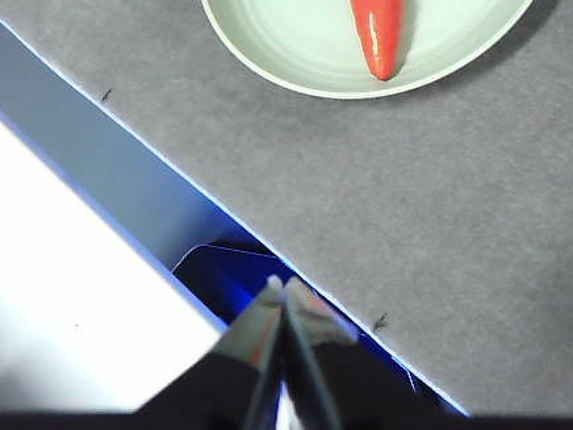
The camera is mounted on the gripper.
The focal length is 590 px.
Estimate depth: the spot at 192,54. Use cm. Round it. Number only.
36
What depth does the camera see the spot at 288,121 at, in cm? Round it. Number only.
34
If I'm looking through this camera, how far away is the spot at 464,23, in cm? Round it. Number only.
31
